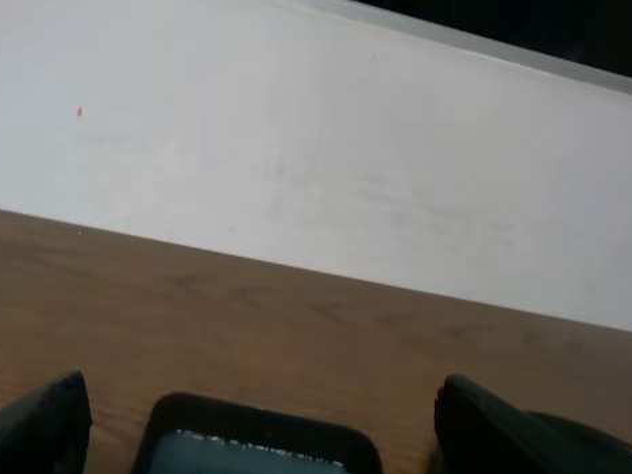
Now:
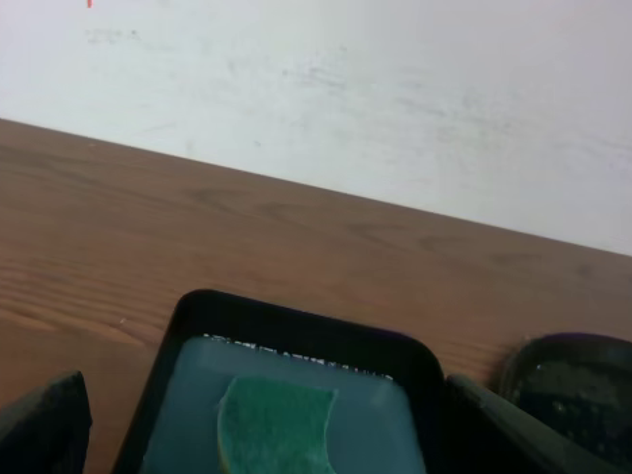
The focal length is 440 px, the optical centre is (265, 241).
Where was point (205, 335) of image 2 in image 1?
[178, 431]
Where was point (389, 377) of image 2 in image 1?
[340, 464]
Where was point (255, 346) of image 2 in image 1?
[223, 439]
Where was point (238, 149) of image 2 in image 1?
[214, 234]
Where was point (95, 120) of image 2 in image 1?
[82, 210]
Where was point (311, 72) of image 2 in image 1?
[278, 169]
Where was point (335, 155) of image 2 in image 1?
[302, 238]
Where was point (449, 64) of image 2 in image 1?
[399, 161]
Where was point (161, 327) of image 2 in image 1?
[140, 425]
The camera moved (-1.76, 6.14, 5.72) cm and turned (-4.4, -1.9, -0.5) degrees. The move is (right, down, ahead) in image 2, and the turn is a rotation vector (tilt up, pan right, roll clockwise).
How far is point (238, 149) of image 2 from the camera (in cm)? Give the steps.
Match in image 1: (214, 234)
Lens distortion: small
Corrected for the turn = (214, 234) rotated by (4.4, 1.9, 0.5) degrees = (229, 200)
Disparity in y = 200 - 149 = 51 px
Pixels from centre = 200 - 241 = -41 px
Depth = (focal length * move down - pixels from centre * move ahead) / disparity = (440 * 6.14 - (-41) * 5.72) / 51 = (2701.6 - (-234.52)) / 51 = 2936.12 / 51 = 57.6 cm
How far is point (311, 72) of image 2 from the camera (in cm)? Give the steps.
Match in image 1: (278, 169)
Lens distortion: small
Corrected for the turn = (278, 169) rotated by (4.4, 1.9, 0.5) degrees = (294, 134)
Disparity in y = 134 - 72 = 62 px
Pixels from centre = 134 - 241 = -107 px
Depth = (focal length * move down - pixels from centre * move ahead) / disparity = (440 * 6.14 - (-107) * 5.72) / 62 = (2701.6 - (-612.04)) / 62 = 3313.64 / 62 = 53.4 cm
